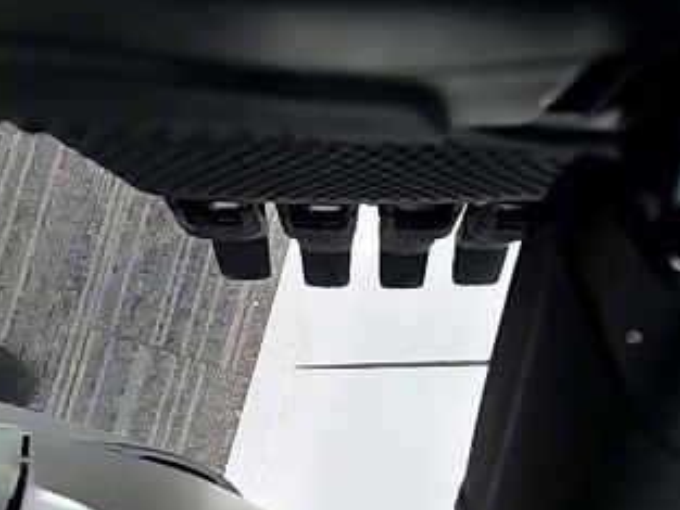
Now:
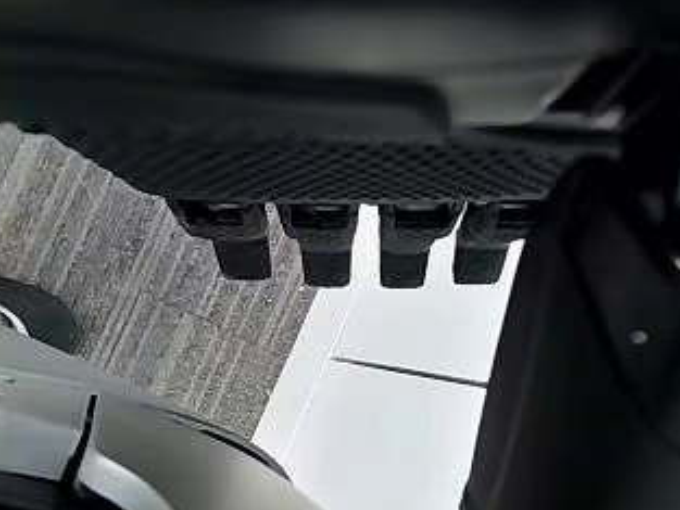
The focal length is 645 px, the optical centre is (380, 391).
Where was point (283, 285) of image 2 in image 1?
[239, 304]
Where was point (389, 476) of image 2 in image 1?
[361, 475]
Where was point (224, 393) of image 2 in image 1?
[192, 421]
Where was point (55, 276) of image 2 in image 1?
out of view
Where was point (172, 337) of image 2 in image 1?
[130, 371]
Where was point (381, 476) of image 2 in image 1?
[353, 476]
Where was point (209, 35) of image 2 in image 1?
on the gripper
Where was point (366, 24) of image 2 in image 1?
on the gripper
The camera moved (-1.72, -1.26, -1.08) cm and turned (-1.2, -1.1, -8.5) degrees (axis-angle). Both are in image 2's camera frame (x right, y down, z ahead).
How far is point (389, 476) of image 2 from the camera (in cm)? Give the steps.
In image 1: (361, 475)
Lens distortion: small
Without the rotation = (361, 475) rotated by (1.2, 1.1, 8.5) degrees = (362, 459)
Shift in x = 362 - 389 = -27 px
Pixels from centre = 362 - 380 = -18 px
Depth = (focal length × move right - pixels from centre × move ahead) / shift = (645 × (-1.72) - (-18) × (-1.08)) / (-27) = (-1109.4 - 19.44) / (-27) = -1128.84 / (-27) = 41.8 cm
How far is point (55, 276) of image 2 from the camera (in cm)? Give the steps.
In image 1: out of view, so can't triangulate
Depth ≈ 55.3 cm
